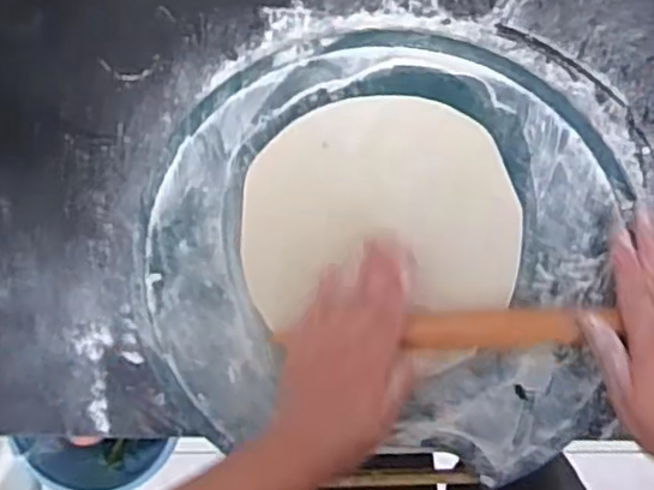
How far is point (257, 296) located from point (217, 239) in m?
0.051

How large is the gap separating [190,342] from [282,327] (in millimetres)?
74

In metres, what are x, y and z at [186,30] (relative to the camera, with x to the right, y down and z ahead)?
(-0.102, -0.158, 0.575)

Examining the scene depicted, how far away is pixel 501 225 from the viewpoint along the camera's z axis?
54.0cm

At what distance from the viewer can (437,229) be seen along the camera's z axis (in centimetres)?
54.6

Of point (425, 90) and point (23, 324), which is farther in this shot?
point (23, 324)

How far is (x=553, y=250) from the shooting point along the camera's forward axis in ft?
1.766

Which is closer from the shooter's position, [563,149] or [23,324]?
[563,149]

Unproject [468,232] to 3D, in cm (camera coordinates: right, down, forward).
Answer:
(10.1, -0.9, 54.4)

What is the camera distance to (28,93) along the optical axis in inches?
23.54

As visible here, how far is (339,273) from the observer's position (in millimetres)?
532

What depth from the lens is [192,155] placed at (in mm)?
573

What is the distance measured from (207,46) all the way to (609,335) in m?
0.348

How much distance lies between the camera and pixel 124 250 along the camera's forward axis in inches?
23.44

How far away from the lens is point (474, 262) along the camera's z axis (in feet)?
1.785

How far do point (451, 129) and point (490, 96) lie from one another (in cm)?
3.6

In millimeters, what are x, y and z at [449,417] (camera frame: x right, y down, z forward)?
(88, 122, 557)

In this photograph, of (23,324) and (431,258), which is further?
(23,324)

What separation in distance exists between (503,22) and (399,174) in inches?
5.21

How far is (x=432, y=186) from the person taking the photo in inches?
21.39

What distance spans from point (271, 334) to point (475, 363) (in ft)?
0.481
